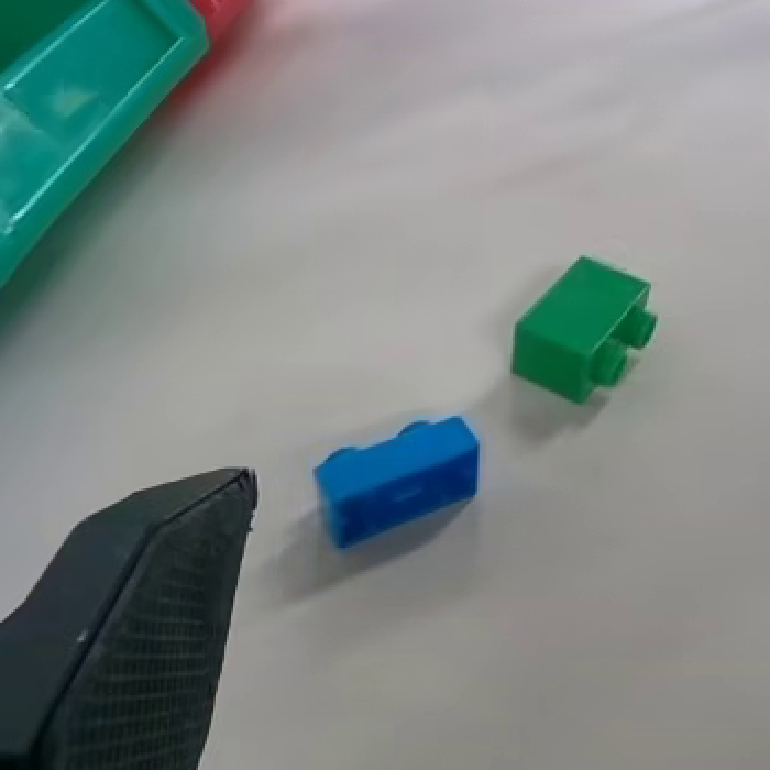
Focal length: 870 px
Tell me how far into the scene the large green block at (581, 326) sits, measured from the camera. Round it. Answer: roughly 0.19 m
